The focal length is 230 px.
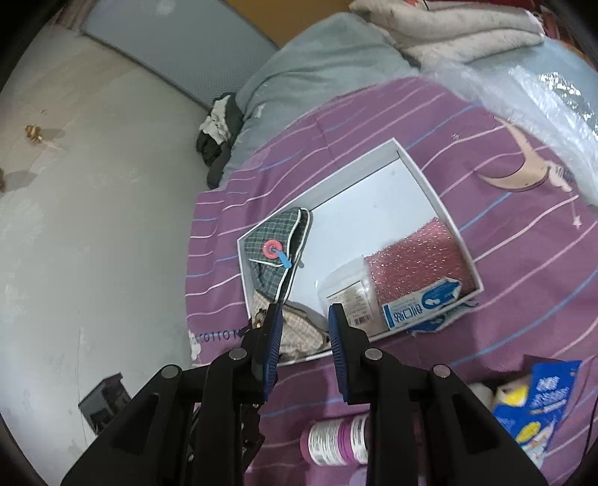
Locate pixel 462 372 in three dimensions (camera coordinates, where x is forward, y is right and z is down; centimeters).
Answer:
(14.8, 14.3, 11.0)

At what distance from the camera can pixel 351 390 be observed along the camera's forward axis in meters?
0.065

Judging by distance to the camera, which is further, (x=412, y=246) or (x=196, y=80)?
(x=196, y=80)

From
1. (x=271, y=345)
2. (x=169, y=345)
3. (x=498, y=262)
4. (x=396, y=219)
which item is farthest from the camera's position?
(x=169, y=345)

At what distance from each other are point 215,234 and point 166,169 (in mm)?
429

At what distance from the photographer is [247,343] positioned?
0.089 metres

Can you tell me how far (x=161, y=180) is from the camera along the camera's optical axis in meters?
0.585

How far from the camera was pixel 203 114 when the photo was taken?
85.1 centimetres

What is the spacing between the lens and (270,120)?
19.97 inches

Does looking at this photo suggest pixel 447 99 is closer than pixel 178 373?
No

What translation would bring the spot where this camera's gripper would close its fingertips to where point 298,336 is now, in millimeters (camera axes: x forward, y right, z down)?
(106, -7, 56)

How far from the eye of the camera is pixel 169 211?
58.5cm

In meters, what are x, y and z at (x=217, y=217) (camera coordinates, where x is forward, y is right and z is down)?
(0.457, -0.183, -0.070)

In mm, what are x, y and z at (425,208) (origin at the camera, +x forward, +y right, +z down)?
(227, 135, -47)

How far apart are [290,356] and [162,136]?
31.68 inches

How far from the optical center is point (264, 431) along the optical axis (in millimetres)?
220

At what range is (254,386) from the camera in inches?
2.67

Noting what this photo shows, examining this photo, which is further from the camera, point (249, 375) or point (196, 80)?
point (196, 80)

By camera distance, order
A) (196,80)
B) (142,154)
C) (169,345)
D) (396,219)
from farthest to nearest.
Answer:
1. (196,80)
2. (142,154)
3. (169,345)
4. (396,219)

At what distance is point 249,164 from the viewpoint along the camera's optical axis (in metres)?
0.426

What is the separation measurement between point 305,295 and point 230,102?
83.2 centimetres

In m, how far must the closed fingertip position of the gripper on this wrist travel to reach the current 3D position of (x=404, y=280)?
0.127

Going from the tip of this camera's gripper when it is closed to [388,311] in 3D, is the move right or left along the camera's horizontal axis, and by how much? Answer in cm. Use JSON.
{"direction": "right", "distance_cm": 8.1}

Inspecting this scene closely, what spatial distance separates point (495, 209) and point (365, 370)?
22.2 cm

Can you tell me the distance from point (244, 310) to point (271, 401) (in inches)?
5.32

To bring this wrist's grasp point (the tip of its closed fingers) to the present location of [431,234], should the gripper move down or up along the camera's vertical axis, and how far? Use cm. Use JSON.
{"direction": "up", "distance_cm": 5.3}

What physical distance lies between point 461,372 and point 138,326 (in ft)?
1.903
